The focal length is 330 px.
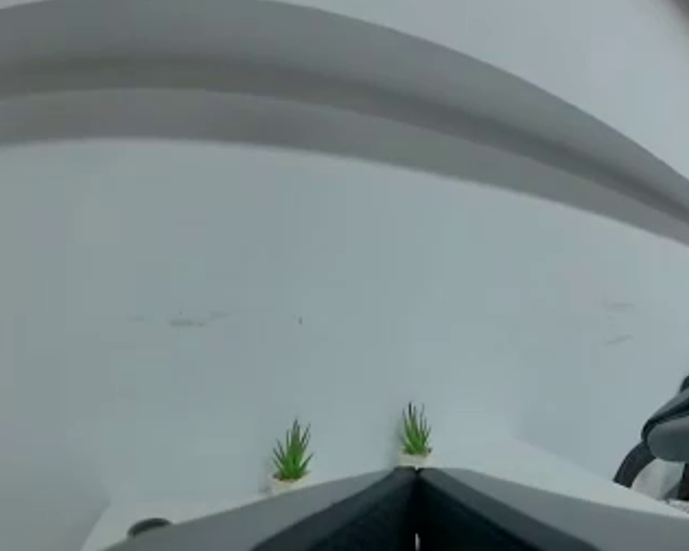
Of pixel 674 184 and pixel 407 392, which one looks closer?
pixel 407 392

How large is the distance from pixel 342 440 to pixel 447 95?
695 mm

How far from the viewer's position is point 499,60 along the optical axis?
508mm

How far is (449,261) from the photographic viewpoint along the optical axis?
0.625 meters

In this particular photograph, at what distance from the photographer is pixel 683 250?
0.950 m

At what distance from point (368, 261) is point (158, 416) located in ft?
1.403

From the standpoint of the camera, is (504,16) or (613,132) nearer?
(504,16)

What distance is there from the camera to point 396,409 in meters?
0.565

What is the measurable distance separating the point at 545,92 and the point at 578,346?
24.55 inches

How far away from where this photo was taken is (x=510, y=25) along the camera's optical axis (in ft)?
1.740

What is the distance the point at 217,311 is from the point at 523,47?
2.448ft

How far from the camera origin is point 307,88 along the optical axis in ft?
1.924

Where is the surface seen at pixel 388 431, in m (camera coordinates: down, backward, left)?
(0.285, -0.556, -0.072)

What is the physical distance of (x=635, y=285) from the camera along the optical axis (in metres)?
0.808

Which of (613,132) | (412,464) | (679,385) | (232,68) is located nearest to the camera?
(412,464)

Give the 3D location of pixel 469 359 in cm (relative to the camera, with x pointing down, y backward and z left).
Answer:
(16.9, -61.5, -24.8)

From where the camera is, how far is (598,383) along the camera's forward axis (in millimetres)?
719

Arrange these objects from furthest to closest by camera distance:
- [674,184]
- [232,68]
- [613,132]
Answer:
[674,184] → [613,132] → [232,68]

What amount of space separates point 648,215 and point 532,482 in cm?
106.1

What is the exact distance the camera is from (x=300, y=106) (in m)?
0.581

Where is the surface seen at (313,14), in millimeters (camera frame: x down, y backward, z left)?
(-387, -436, 60)

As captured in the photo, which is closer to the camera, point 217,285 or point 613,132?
point 217,285

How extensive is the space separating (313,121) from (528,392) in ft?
2.390
